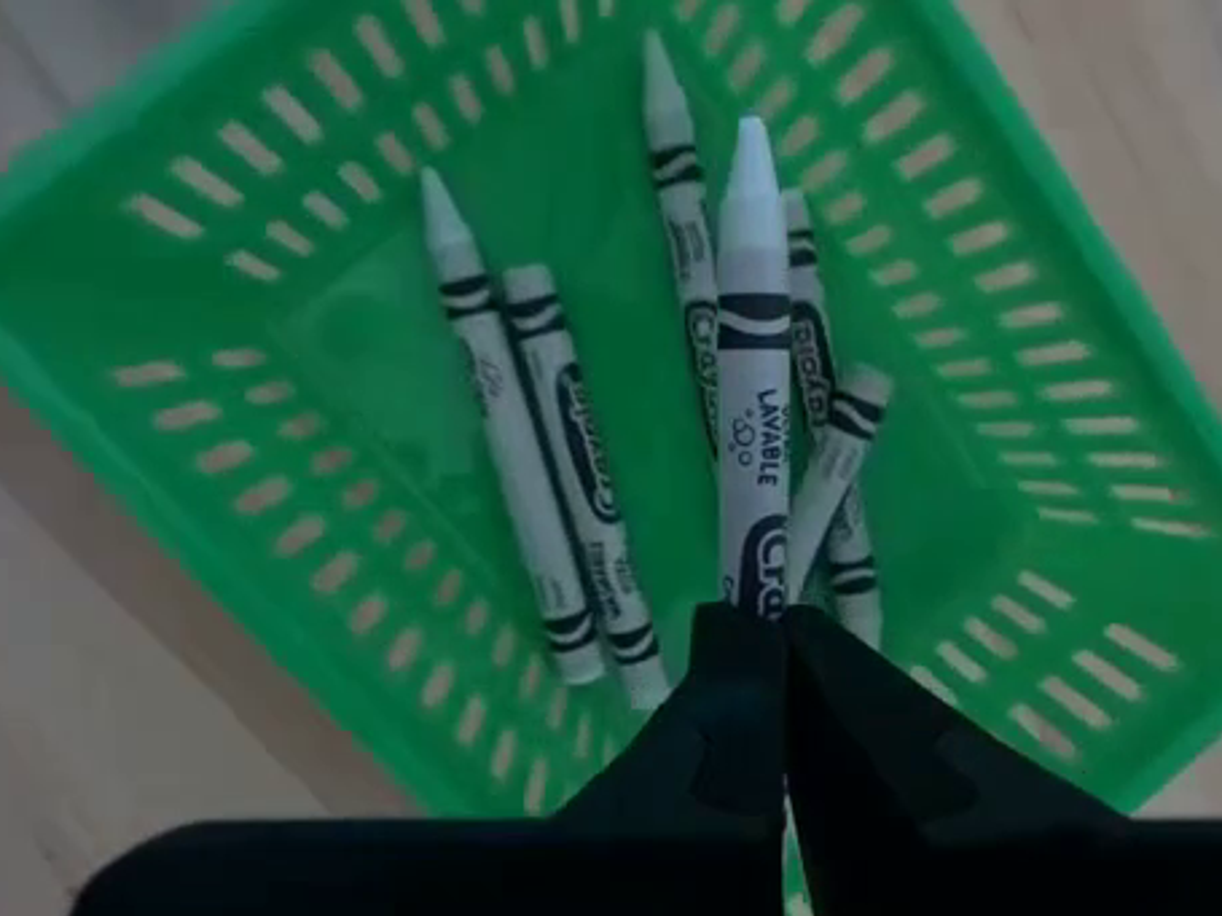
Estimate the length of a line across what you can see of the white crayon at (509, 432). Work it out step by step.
True size ≈ 9.1 cm
Endpoints: (428, 169), (586, 680)
Apparent size = √((586 − 428)² + (680 − 169)²) = 535 px
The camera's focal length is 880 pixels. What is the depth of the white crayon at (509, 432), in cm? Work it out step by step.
Distance from the camera = focal length × true size / apparent size = 880 × 9.1 / 535 = 15.0 cm
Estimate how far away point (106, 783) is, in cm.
15.7
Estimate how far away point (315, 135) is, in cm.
11.7
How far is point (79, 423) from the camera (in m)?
0.096
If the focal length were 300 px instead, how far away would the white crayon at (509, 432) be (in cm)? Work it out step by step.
Distance from the camera = focal length × true size / apparent size = 300 × 9.1 / 535 = 5.1 cm
